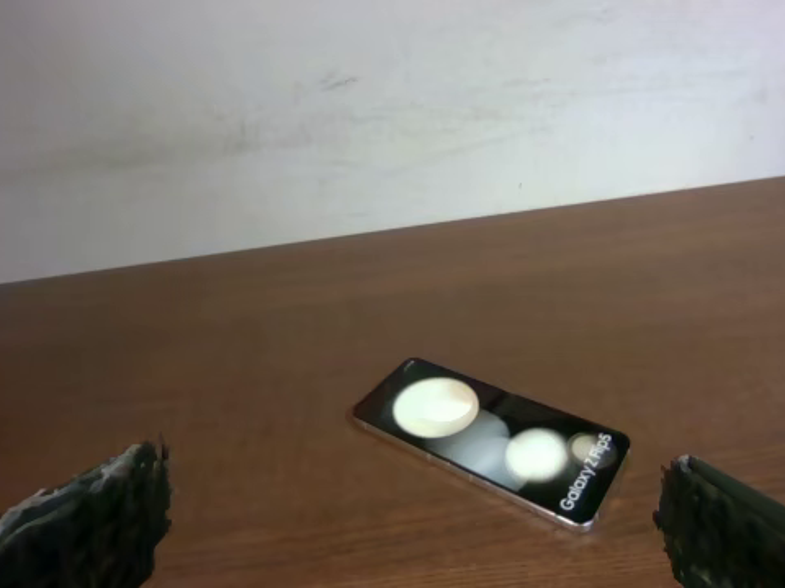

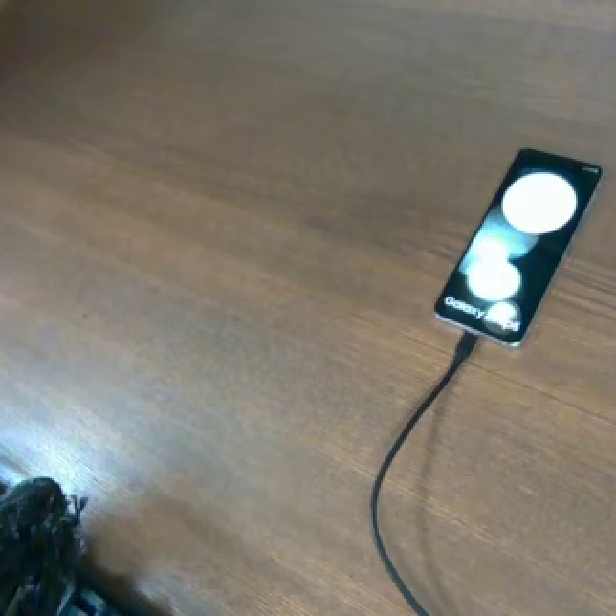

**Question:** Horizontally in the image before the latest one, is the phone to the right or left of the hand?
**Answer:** Right

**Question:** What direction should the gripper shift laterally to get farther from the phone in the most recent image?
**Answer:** Left

